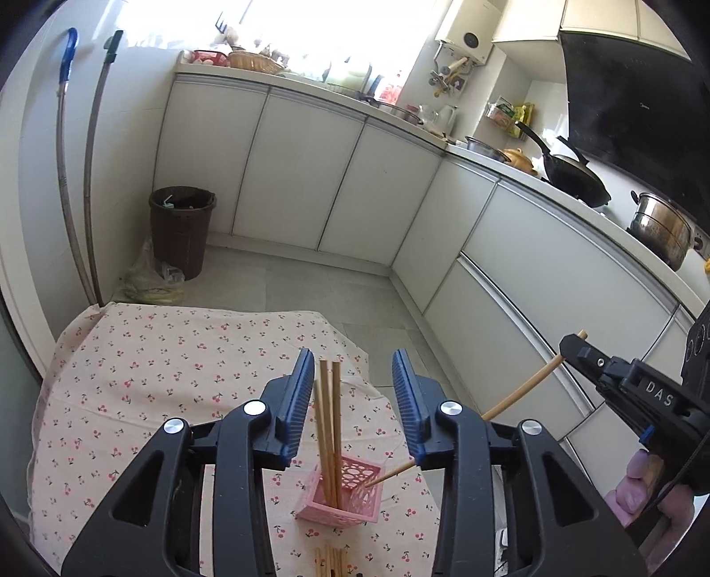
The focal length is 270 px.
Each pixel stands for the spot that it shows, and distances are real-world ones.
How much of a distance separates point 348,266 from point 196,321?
3.218ft

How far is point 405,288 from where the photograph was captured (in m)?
1.326

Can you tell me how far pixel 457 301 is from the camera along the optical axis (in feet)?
3.138

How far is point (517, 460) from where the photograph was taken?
6.0cm

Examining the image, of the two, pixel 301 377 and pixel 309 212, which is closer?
pixel 301 377

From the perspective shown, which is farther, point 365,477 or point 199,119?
point 199,119

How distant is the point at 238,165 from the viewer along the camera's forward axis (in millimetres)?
924

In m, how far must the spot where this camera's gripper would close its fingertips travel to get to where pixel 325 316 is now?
0.929

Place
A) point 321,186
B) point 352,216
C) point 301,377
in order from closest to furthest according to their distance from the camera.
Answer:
point 301,377 → point 321,186 → point 352,216

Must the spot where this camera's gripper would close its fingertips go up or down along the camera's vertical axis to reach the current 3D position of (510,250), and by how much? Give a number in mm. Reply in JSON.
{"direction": "up", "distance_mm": 158}

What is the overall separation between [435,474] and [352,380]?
451 mm

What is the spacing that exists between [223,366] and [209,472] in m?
0.182

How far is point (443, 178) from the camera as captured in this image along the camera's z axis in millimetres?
1102

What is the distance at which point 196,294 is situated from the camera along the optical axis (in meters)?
0.868

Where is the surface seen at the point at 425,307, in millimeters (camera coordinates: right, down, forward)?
(297, 74, 1124)

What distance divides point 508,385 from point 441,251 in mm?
597

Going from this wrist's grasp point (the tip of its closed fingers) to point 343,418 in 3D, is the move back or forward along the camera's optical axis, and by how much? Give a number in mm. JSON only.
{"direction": "forward", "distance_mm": 289}

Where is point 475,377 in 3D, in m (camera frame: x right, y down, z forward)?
(0.402, 0.290, 0.820)

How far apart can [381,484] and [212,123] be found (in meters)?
1.149

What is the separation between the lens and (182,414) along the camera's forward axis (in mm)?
309

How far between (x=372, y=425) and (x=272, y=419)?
40.2cm

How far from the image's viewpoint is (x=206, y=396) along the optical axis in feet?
1.130

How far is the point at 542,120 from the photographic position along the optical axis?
3.499ft

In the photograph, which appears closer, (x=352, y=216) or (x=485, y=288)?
(x=485, y=288)

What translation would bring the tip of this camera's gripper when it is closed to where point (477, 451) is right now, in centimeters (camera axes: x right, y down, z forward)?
(3.4, 1.0, -6.9)

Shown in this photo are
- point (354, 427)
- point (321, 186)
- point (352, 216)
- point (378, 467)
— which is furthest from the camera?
point (352, 216)

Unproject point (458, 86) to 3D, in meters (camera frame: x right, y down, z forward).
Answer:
(0.669, -1.321, 1.319)
